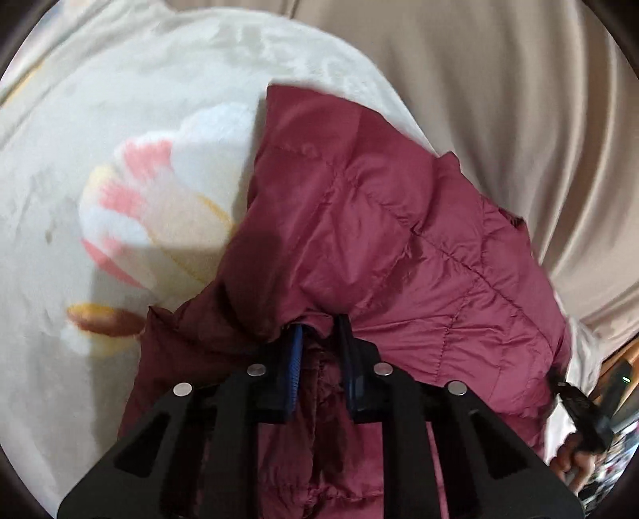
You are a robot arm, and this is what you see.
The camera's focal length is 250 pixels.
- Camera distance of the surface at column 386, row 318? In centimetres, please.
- 13.7 cm
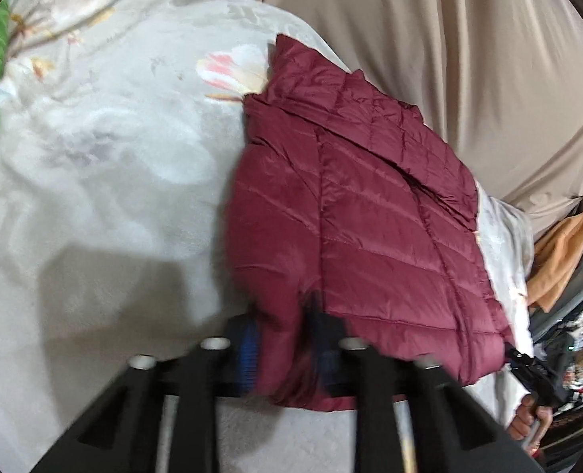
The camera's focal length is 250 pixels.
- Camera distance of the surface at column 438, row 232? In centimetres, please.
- 29.1 cm
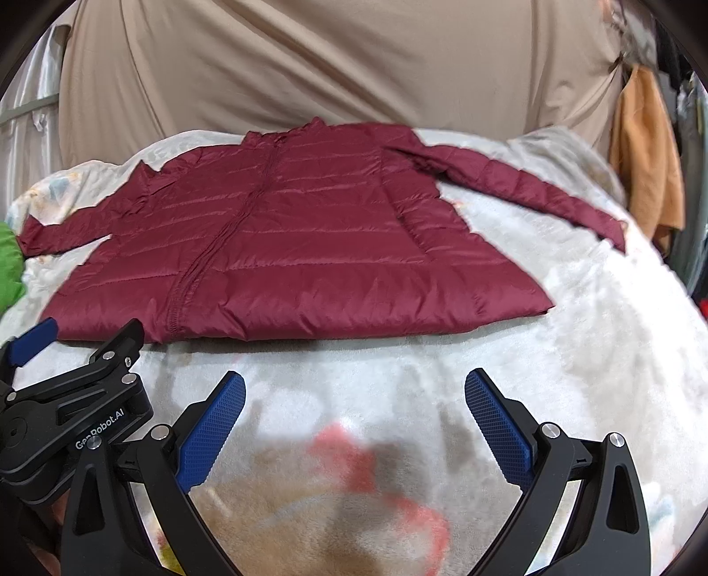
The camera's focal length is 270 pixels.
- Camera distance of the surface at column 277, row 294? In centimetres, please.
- 18.6 cm
